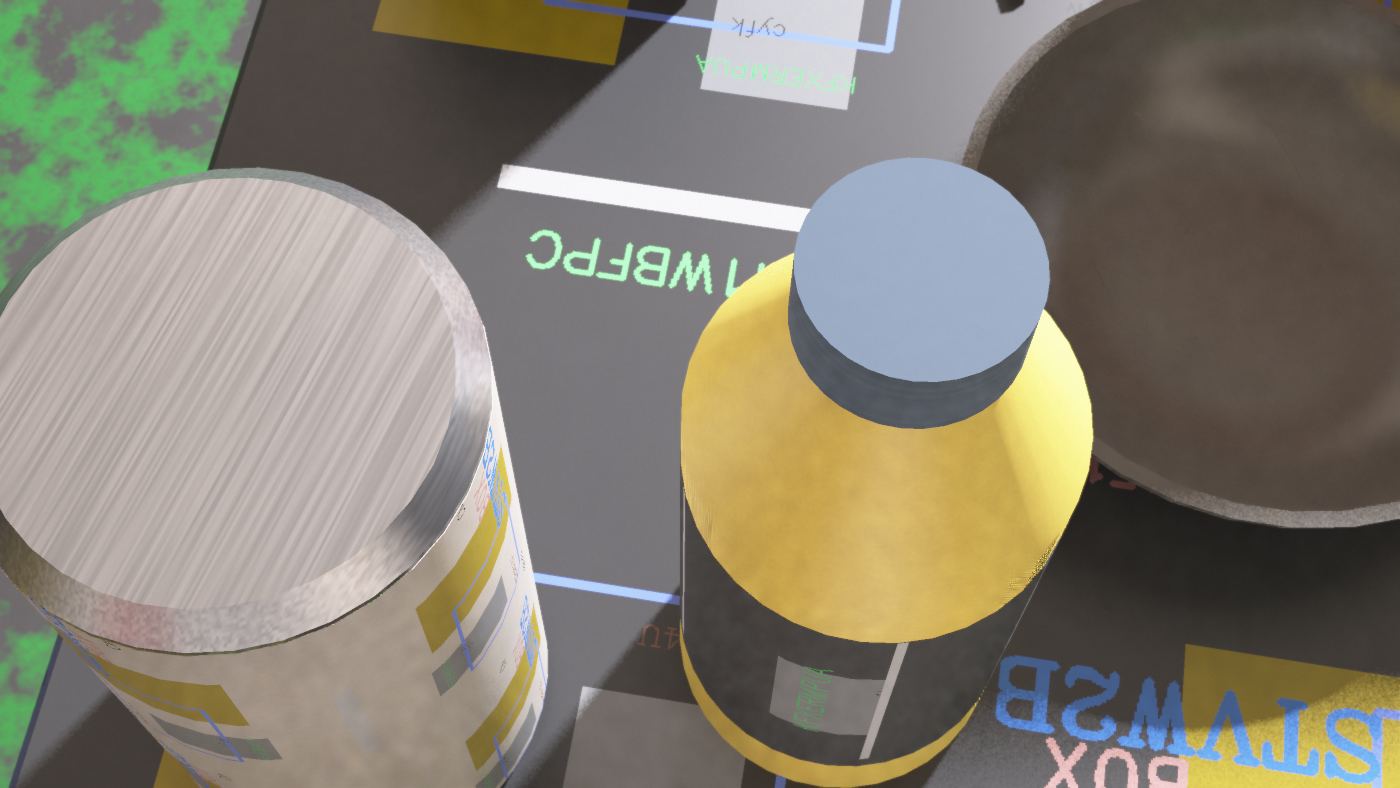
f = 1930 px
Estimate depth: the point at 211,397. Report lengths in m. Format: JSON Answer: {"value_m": 0.23}
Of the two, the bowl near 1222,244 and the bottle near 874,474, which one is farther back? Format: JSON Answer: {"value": "bowl"}
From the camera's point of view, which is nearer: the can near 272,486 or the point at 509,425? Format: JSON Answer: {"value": "can near 272,486"}
